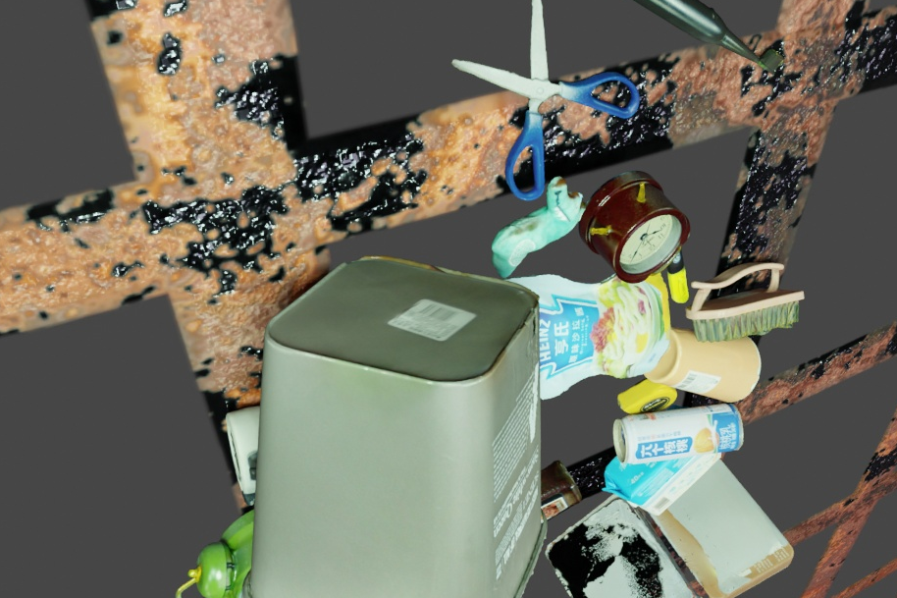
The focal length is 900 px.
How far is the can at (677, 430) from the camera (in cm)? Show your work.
Edges: (613, 442), (742, 424)
Actual span ~ 14.3 cm
Span in the image = sqrt((742 - 613)**2 + (442 - 424)**2) = 130 px
Depth = focal length * actual span / span in the image = 900 * 14.3 / 130 = 99.0 cm
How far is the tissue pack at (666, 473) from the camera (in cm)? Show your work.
Edges: (609, 462), (718, 461)
Actual span ~ 12.9 cm
Span in the image = sqrt((718 - 609)**2 + (462 - 461)**2) = 109 px
Depth = focal length * actual span / span in the image = 900 * 12.9 / 109 = 106.5 cm
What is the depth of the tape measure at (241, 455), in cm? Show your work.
Edges: (254, 406), (249, 505)
Actual span ~ 7.6 cm
Span in the image = sqrt((254 - 249)**2 + (505 - 406)**2) = 99 px
Depth = focal length * actual span / span in the image = 900 * 7.6 / 99 = 69.1 cm
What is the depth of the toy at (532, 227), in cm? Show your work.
Edges: (498, 274), (580, 194)
Actual span ~ 9.1 cm
Span in the image = sqrt((580 - 498)**2 + (274 - 194)**2) = 115 px
Depth = focal length * actual span / span in the image = 900 * 9.1 / 115 = 71.2 cm
